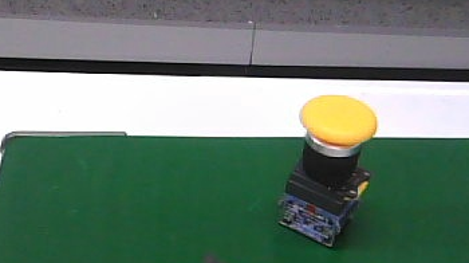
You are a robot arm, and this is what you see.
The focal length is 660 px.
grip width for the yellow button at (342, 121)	0.035 m
